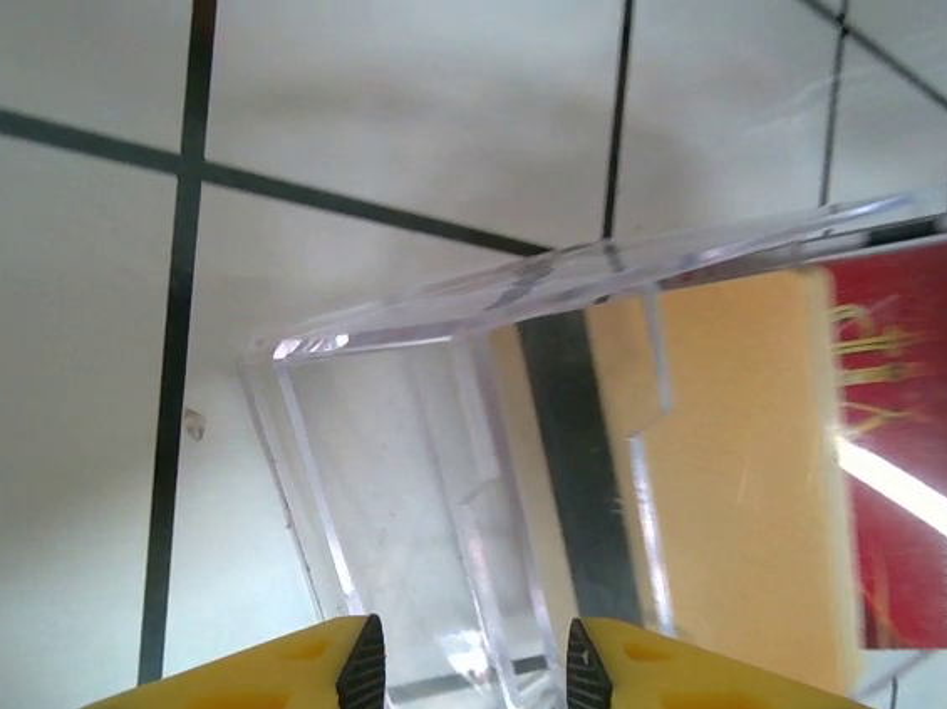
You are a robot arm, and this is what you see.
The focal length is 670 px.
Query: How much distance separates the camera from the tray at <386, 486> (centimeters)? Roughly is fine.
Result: 14 cm
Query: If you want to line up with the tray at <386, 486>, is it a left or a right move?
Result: left
